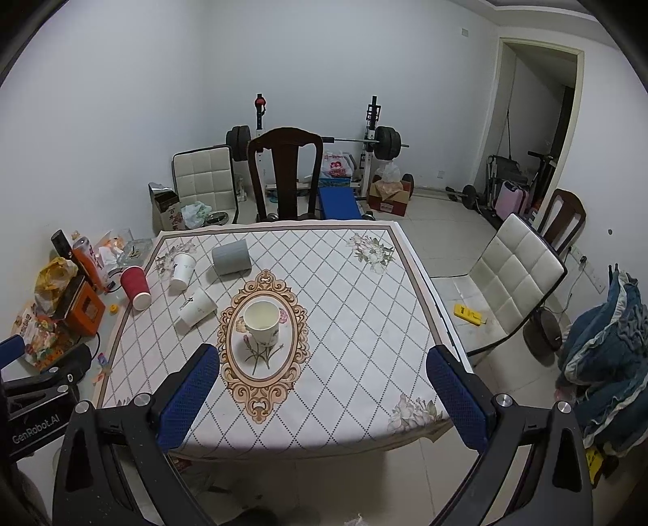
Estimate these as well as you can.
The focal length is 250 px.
Where in the image do you see a cream paper cup, and how far from the camera (in mm)? (261, 323), 478 mm
Tell me the distance between the spot at (165, 266) and the spot at (268, 66). 1923 mm
The spot at (447, 283) and the desk seen at (365, 344): which is further from the camera? the spot at (447, 283)
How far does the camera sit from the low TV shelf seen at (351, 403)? I can't find the low TV shelf in this picture.
